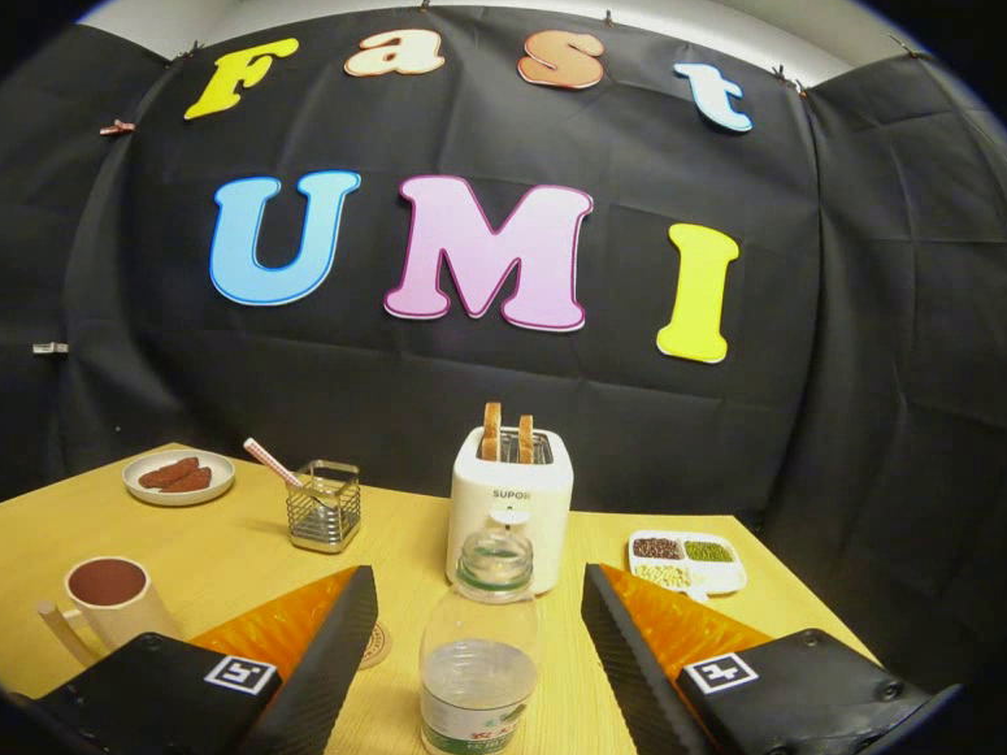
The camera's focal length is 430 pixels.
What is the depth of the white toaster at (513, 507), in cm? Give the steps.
Real span ≈ 10.9 cm
Endpoints: (451, 500), (566, 514)
Span in the image = sqrt((566 - 451)^2 + (514 - 500)^2) = 116 px
Distance from the camera = focal length * real span / span in the image = 430 * 10.9 / 116 = 40.4 cm
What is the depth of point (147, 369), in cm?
78.2
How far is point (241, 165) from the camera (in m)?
0.680
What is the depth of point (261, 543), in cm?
44.6
